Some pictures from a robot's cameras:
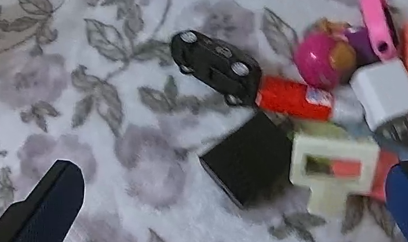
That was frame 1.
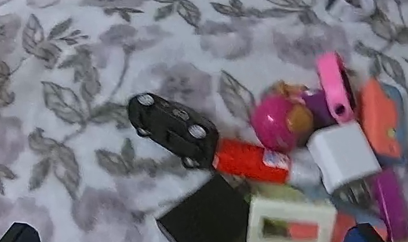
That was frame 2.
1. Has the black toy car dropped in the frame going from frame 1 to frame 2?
yes
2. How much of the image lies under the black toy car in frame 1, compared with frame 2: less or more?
more
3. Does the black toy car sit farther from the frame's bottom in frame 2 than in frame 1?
no
